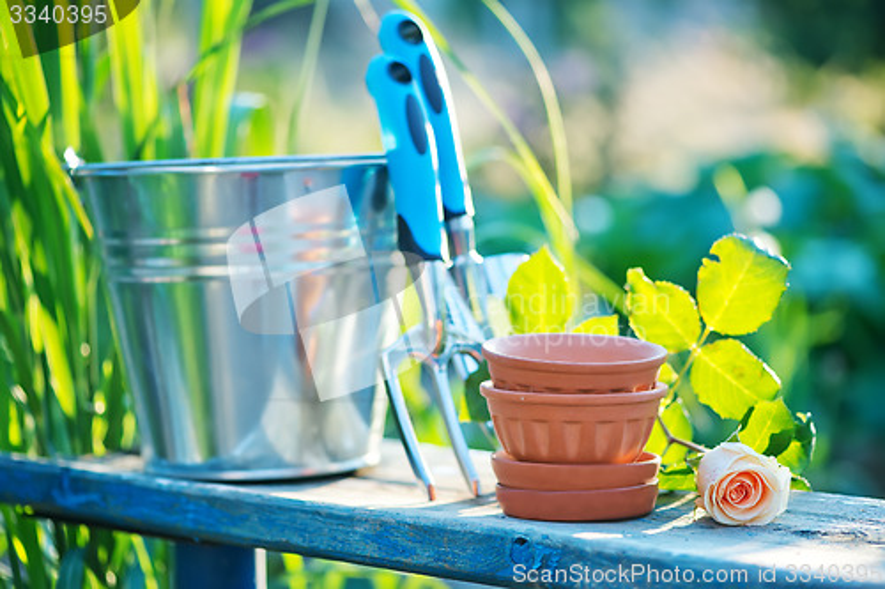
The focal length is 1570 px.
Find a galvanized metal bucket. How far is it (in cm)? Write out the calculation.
Location: (250, 308)
Opposite edges: (207, 160), (296, 474)
Apparent size = √((296 − 207)² + (474 − 160)²) = 326 px
Physical size ≈ 20.0 cm
Distance = focal length × physical size ÷ apparent size = 1570 × 20.0 ÷ 326 = 96.3 cm
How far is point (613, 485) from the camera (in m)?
0.856
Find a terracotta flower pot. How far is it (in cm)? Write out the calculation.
Location: (572, 363)
Opposite edges: (485, 358), (662, 363)
Apparent size = √((662 − 485)² + (363 − 358)²) = 177 px
Physical size ≈ 9.7 cm
Distance = focal length × physical size ÷ apparent size = 1570 × 9.7 ÷ 177 = 86.0 cm
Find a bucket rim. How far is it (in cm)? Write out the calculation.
Location: (225, 165)
Opposite edges: (69, 172), (384, 158)
Apparent size = √((384 − 69)² + (172 − 158)²) = 315 px
Physical size ≈ 18.8 cm
Distance = focal length × physical size ÷ apparent size = 1570 × 18.8 ÷ 315 = 93.7 cm
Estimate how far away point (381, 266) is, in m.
0.978
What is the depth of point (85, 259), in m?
1.095
